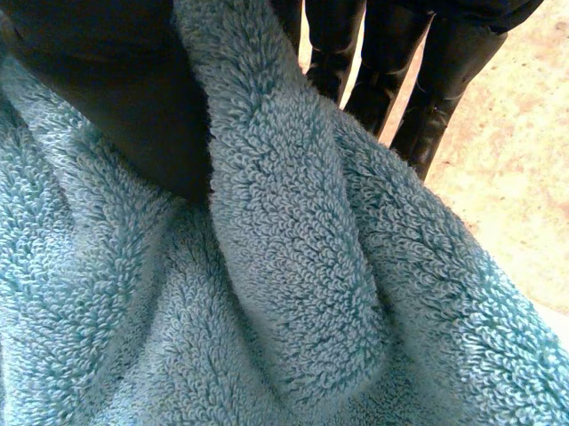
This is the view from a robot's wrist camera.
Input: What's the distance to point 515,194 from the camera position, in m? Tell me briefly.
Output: The camera sees point 515,194 at a depth of 0.565 m.
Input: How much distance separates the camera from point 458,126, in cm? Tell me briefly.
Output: Point 458,126 has a depth from the camera of 59.2 cm.
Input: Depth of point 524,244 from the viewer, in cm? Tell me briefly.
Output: Point 524,244 has a depth from the camera of 56.7 cm.
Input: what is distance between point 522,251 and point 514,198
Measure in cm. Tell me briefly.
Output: The segment joining point 522,251 and point 514,198 has a length of 8.9 cm.
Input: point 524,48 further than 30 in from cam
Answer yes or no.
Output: No.
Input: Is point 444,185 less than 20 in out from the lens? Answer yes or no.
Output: No.
